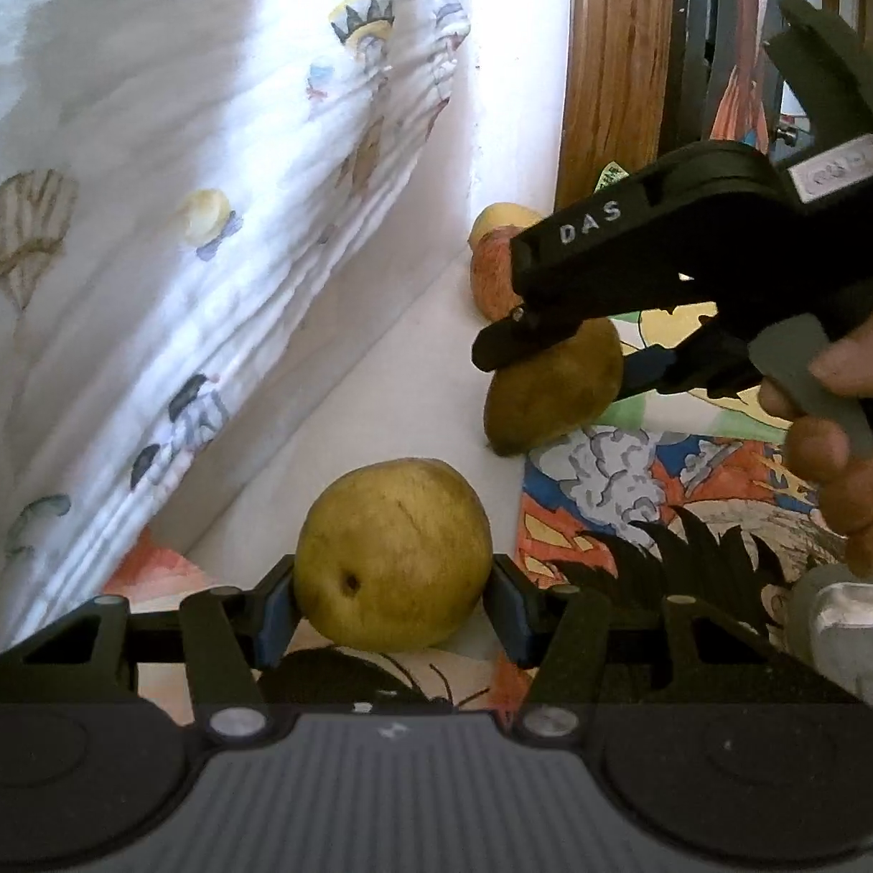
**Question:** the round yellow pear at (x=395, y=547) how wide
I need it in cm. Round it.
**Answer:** 5

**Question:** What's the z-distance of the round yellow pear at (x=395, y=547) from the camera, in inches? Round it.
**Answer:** 5

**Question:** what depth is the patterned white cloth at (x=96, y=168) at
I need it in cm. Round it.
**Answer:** 9

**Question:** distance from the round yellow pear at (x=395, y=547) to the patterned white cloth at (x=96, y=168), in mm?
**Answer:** 105

